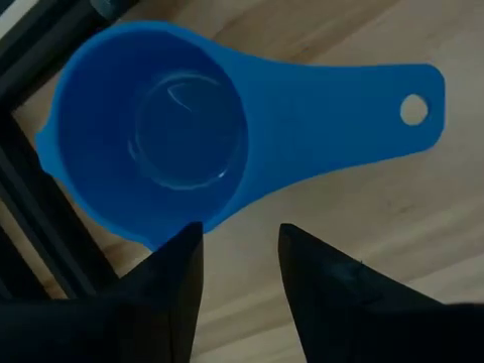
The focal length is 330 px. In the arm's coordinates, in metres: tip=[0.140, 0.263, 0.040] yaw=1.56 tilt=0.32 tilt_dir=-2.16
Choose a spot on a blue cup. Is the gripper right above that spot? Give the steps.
Blue cup: at (145, 127)
Where the gripper would land: (267, 206)
Offset right in the picture: about -0.059 m
Offset up in the picture: about 0.037 m
Picture right, in the arm's axes = (cos(yaw), sin(yaw)) = (cos(1.56), sin(1.56)) = (0.011, 1.000)
Picture up, in the arm's axes = (-sin(yaw), cos(yaw)) = (-1.000, 0.011)
Move = offset right * picture right + offset up * picture up = -0.059 * (0.011, 1.000) + 0.037 * (-1.000, 0.011) = (-0.038, -0.059) m
Target = tip + move = (0.140, 0.263) + (-0.038, -0.059) = (0.102, 0.204) m
Length of the move = sqrt((-0.038)^2 + (-0.059)^2) = 0.070 m
Lined up (within 0.02 m)? 0.070 >= 0.02, so no
